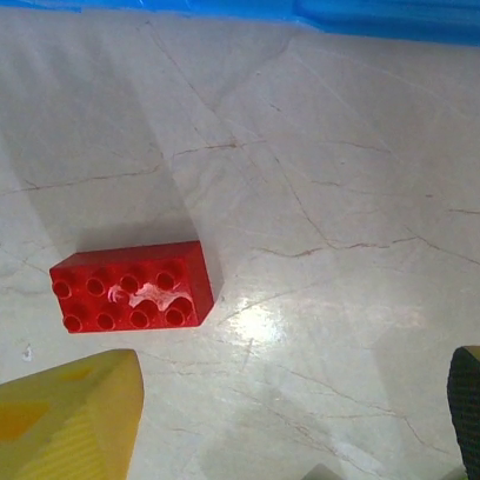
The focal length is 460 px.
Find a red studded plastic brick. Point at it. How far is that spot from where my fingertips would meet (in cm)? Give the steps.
Where the fingertips would meet: at (296, 373), depth ≈ 9.3 cm
Red studded plastic brick: at (154, 286), depth ≈ 18.9 cm
Forward = object depth − fingertip depth = 18.9 − 9.3 = 9.6 cm
Right of the fingertips ≈ -5.6 cm
Down from the fingertips ≈ 0.1 cm
Distance = √(forward² + right² + down²) = √(9.6² + (-5.6)² + 0.1²) = 11.1 cm
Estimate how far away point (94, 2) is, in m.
0.126
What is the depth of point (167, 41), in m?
0.181
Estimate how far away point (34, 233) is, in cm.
21.7
